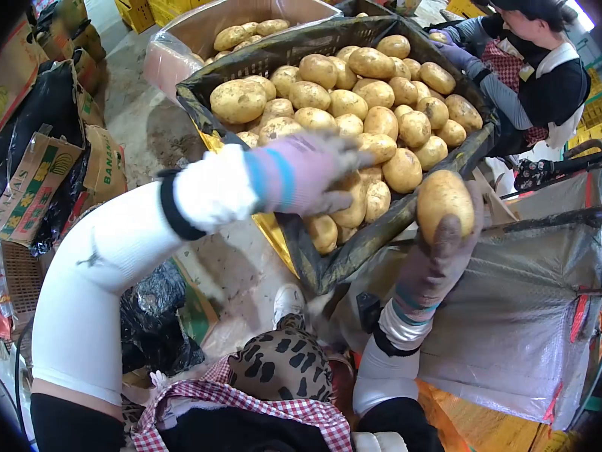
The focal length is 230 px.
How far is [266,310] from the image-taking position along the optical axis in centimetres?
70.0

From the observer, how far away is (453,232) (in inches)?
6.61

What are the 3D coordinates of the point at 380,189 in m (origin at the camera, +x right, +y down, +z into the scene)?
(0.126, -0.058, 0.349)

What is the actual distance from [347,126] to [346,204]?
184 mm

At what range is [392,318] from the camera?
10.39 inches

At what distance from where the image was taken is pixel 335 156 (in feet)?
0.763

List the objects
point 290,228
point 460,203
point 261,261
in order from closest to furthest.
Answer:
point 460,203 → point 290,228 → point 261,261

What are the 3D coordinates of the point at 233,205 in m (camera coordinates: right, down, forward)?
(-0.055, -0.016, 0.182)

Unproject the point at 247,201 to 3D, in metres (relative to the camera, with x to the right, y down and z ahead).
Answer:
(-0.044, -0.020, 0.185)

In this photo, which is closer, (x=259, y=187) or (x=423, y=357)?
(x=259, y=187)

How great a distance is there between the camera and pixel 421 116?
1.162 ft

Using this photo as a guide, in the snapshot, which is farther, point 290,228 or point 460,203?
point 290,228

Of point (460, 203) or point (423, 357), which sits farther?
point (423, 357)

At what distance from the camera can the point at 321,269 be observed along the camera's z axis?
28.4cm

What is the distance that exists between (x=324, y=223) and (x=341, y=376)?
585 mm

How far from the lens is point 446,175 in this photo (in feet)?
0.629

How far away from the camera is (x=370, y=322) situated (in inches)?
12.06

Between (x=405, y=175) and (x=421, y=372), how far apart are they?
34.3cm

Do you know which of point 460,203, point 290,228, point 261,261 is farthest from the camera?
point 261,261

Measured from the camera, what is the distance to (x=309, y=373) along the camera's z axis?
23.9 centimetres

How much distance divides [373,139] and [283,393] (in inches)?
14.94

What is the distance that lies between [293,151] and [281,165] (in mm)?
29

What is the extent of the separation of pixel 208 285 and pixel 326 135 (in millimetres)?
616
